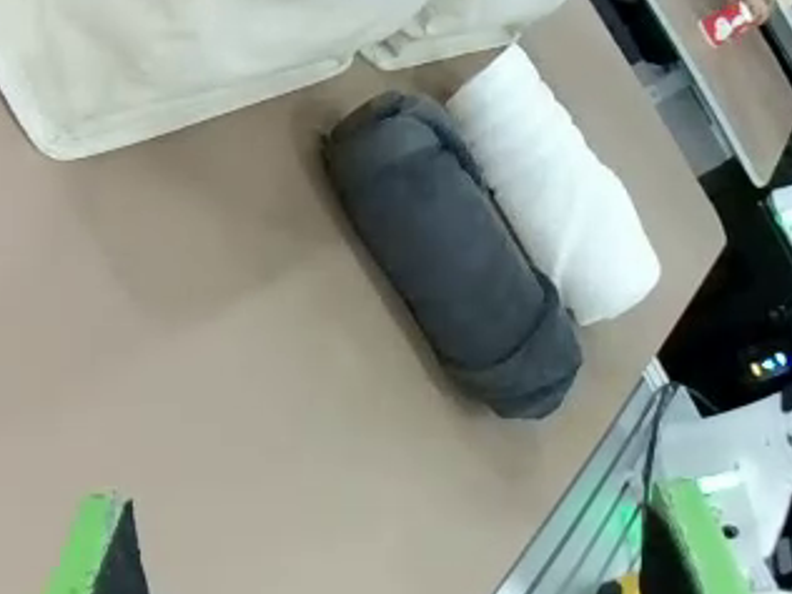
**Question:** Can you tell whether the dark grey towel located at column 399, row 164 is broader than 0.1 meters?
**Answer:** No.

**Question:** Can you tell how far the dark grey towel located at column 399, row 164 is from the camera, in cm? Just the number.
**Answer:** 50.9

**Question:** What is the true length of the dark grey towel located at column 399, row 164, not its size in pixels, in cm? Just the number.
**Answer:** 20.8

